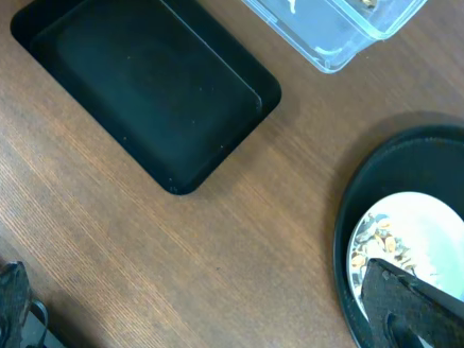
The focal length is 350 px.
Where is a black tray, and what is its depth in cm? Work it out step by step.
Position in the image: (145, 59)
Opposite edges: (91, 115), (200, 6)
Size in pixels = sqrt((200 - 91)^2 + (115 - 6)^2) = 154 px
Actual size ≈ 19.1 cm
Distance = focal length * actual size / size in pixels = 350 * 19.1 / 154 = 43.4 cm
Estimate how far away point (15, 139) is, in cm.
37.5
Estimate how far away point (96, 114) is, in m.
0.397
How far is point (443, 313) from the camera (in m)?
0.065
